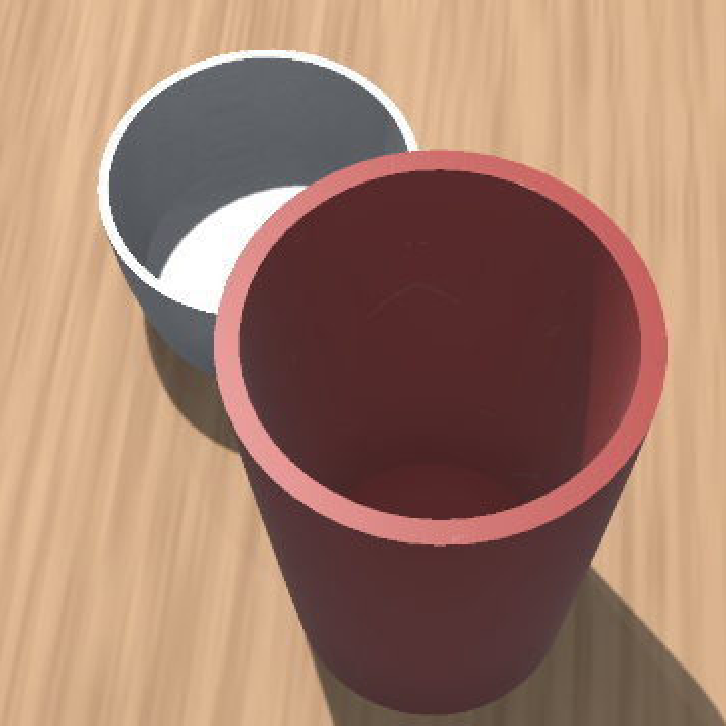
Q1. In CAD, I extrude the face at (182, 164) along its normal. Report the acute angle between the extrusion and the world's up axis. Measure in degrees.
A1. 82

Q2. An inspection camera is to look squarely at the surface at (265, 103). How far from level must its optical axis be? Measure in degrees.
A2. 5

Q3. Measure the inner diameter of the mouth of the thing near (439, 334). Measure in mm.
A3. 71

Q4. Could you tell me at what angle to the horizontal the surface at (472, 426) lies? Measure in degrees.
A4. 86

